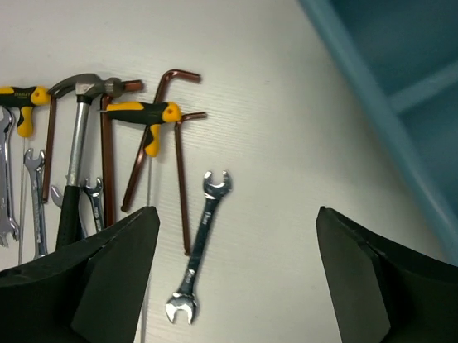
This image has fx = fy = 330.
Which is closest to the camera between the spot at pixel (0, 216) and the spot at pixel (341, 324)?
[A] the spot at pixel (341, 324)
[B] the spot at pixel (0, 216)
A
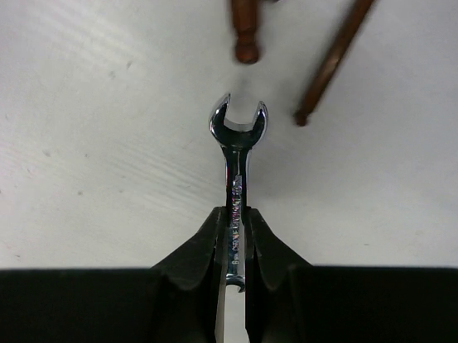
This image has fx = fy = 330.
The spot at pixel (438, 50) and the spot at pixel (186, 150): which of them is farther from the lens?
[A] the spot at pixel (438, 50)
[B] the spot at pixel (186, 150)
B
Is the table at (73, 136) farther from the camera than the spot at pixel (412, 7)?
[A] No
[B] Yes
B
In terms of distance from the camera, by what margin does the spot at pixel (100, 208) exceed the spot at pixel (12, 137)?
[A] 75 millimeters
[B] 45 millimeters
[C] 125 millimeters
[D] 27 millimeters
D
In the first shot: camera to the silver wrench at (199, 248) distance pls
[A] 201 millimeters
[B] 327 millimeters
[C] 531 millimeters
B
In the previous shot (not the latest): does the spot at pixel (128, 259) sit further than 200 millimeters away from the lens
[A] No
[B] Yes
A
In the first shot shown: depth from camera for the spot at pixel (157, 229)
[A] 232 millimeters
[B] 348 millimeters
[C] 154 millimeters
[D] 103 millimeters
C
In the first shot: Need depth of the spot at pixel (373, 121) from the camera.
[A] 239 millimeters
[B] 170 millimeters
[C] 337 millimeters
A
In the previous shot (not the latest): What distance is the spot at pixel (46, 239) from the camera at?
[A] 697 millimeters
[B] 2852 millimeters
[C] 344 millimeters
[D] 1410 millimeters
C
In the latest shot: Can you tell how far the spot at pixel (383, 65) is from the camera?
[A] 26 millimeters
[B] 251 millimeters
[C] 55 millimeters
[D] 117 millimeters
D
